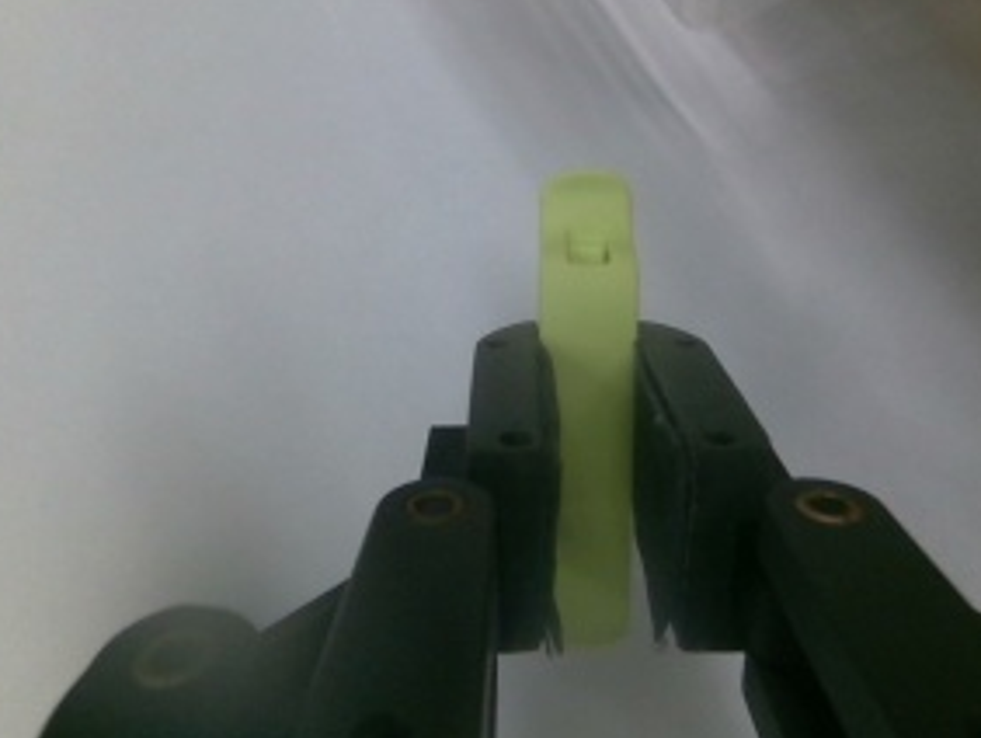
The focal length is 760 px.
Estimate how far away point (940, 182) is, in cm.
15.0
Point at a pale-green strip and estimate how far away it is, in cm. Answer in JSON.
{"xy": [586, 262], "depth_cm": 8.3}
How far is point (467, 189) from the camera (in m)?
0.166
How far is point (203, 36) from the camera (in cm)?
19.1
